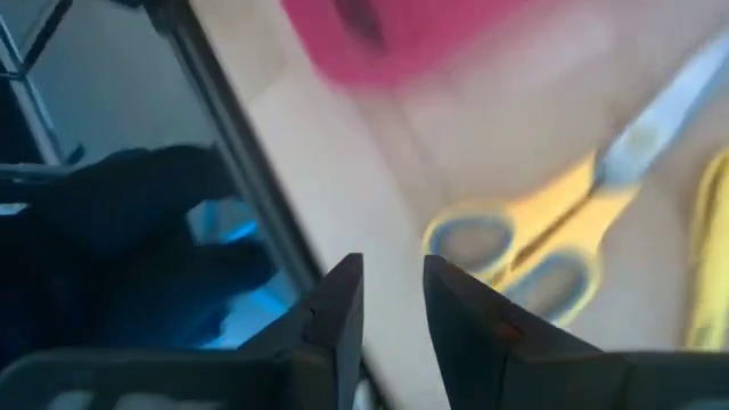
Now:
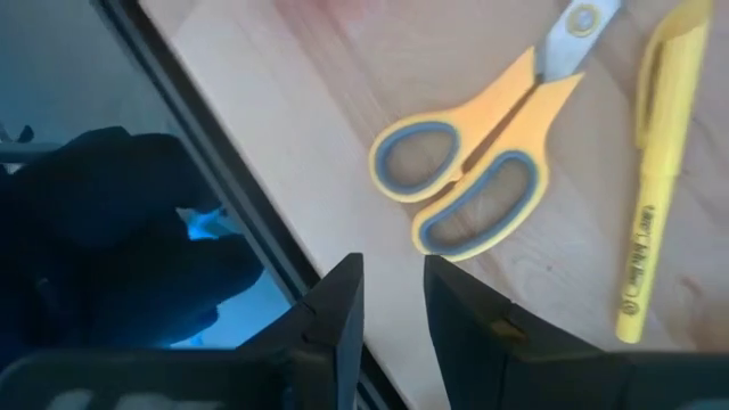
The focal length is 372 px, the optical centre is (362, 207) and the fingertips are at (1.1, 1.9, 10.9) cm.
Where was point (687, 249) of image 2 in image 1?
out of view
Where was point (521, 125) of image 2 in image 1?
[576, 227]
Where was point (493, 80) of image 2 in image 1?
[551, 181]
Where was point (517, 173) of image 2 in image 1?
[567, 275]
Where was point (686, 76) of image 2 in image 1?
out of view
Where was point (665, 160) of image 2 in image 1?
[722, 277]
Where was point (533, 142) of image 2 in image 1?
[588, 244]
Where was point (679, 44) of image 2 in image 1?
out of view
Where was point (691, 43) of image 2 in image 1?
out of view
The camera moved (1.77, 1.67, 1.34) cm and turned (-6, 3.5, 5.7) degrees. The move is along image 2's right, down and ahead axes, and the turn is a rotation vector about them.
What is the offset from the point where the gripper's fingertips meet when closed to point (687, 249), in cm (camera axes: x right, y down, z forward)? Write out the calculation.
Match in image 1: out of view, so can't triangulate
Depth by eye ≈ 14.6 cm
Right of the camera ≈ 13.0 cm
Down from the camera ≈ 1.7 cm
From the fingertips = (right, down, depth) - fingertips = (13.0, 1.7, 14.6) - (1.1, 1.9, 10.9) = (11.9, -0.2, 3.7) cm
Between the fingers? no
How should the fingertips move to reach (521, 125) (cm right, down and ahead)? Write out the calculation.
Match in image 1: (576, 227)
Lens distortion: small
With the camera's turn undone = (576, 227) rotated by (6, -3.5, -5.7) degrees = (546, 168)
Disparity in y = 168 - 125 = 43 px
Pixels from centre = 168 - 207 = -39 px
Depth = (focal length · move down - pixels from centre · move ahead) / disparity = (372 · 1.67 - (-39) · 1.34) / 43 = (621.24 - (-52.26)) / 43 = 673.5 / 43 = 15.7 cm
Right of the camera = (x - centre x) · depth / focal length = (521 - 362) · 15.7 / 372 = 6.7 cm
Down from the camera = (y - centre y) · depth / focal length = (125 - 207) · 15.7 / 372 = -3.5 cm
From the fingertips = (right, down, depth) - fingertips = (6.7, -3.5, 15.7) - (1.1, 1.9, 10.9) = (5.6, -5.4, 4.8) cm
Between the fingers? no
